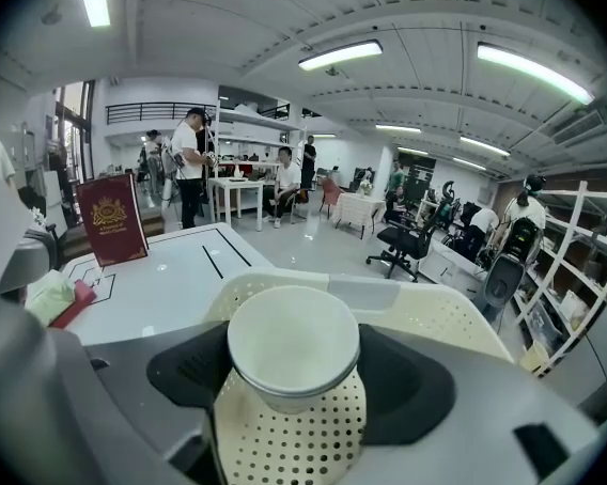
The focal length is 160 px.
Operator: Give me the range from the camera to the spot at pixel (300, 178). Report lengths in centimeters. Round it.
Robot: About 263 centimeters
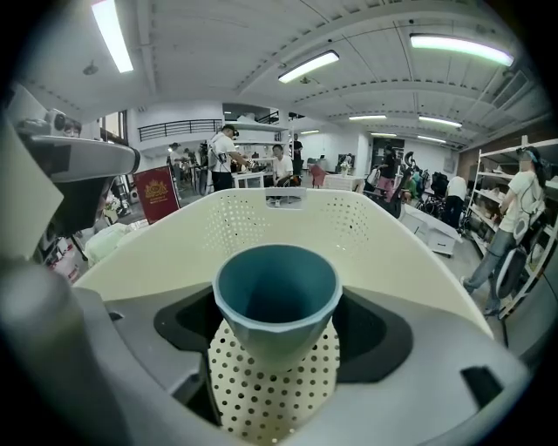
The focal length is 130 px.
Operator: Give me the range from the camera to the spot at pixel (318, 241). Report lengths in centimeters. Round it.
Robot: About 25 centimeters
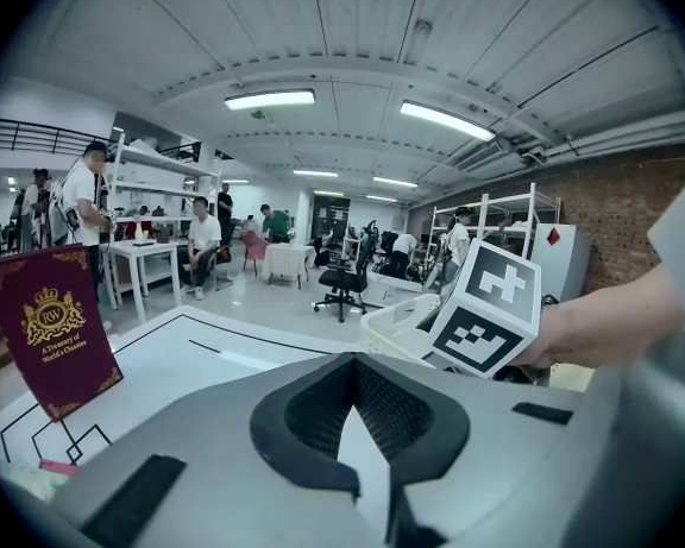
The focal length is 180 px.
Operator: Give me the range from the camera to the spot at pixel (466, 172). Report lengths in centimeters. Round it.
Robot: About 300 centimeters
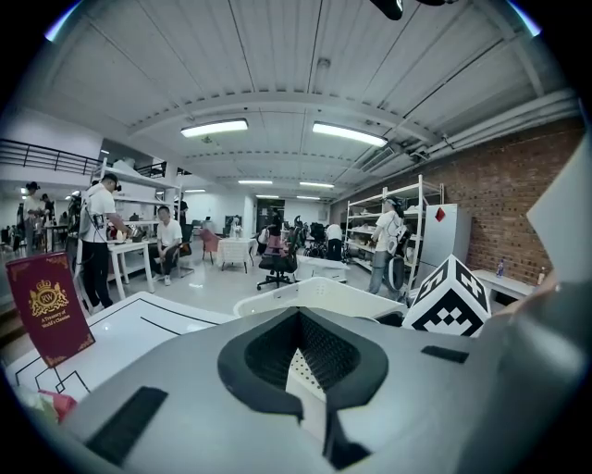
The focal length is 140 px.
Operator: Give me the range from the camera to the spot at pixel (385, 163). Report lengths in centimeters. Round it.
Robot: About 271 centimeters
